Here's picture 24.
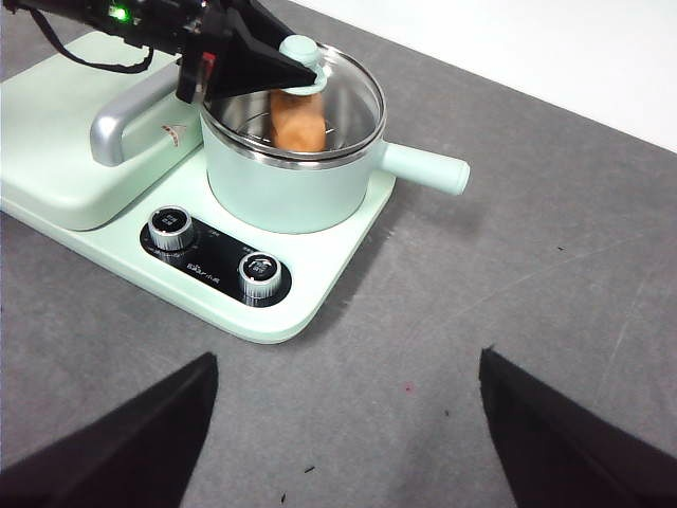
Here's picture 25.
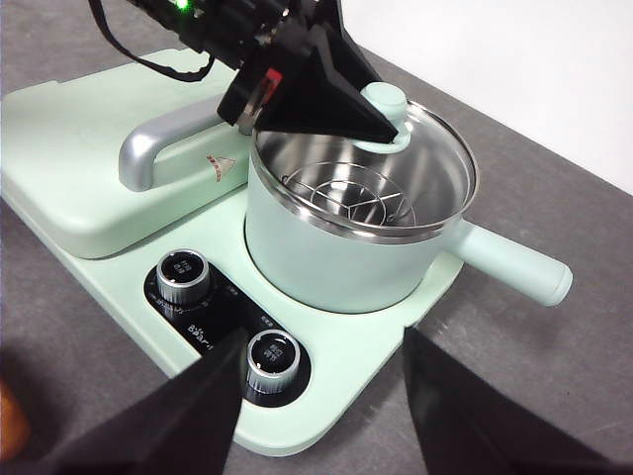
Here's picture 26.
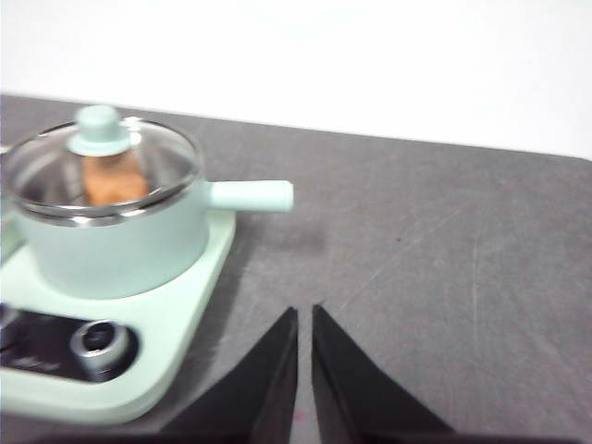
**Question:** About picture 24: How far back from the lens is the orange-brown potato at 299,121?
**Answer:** 398 millimeters

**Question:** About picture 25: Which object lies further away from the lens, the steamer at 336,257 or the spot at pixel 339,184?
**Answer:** the spot at pixel 339,184

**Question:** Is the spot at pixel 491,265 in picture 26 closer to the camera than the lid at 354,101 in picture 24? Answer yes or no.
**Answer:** no

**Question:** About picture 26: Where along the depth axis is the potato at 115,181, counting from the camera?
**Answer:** 355 millimeters

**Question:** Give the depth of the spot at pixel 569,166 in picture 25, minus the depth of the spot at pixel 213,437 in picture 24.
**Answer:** 250 millimeters

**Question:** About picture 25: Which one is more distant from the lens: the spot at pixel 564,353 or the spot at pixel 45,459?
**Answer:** the spot at pixel 564,353

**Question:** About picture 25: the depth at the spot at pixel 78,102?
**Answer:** 370 millimeters

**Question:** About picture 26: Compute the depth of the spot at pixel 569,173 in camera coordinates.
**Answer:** 692 millimeters

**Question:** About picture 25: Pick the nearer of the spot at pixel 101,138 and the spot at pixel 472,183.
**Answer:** the spot at pixel 472,183

